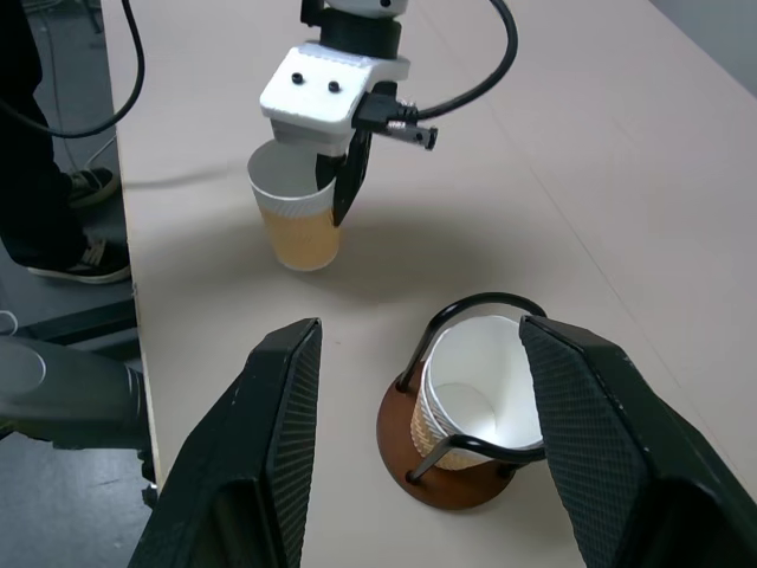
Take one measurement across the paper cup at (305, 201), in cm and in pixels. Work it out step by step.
Real size ≈ 5.4 cm
Endpoints: (262, 216), (334, 192)
Apparent size = √((334 - 262)² + (216 - 192)²) = 76 px
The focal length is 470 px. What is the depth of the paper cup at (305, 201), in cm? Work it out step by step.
Depth = focal length · real size / apparent size = 470 · 5.4 / 76 = 33.4 cm
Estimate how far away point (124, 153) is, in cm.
46.4
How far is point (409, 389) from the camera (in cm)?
33.6
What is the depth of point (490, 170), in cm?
46.6
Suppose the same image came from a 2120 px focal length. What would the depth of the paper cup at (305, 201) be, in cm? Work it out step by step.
Depth = focal length · real size / apparent size = 2120 · 5.4 / 76 = 150.6 cm
